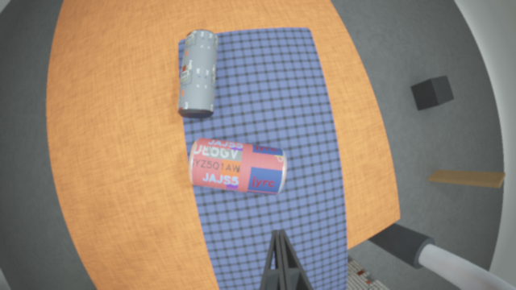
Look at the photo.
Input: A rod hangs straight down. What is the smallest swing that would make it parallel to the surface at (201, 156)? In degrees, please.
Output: 76
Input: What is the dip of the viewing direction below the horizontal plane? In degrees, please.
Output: 84
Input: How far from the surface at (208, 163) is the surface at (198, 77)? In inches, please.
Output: 5
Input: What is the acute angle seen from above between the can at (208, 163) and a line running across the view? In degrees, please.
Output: 7
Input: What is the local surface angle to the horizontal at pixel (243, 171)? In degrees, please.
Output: 6
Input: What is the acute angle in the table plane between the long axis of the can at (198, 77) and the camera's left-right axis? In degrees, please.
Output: 90
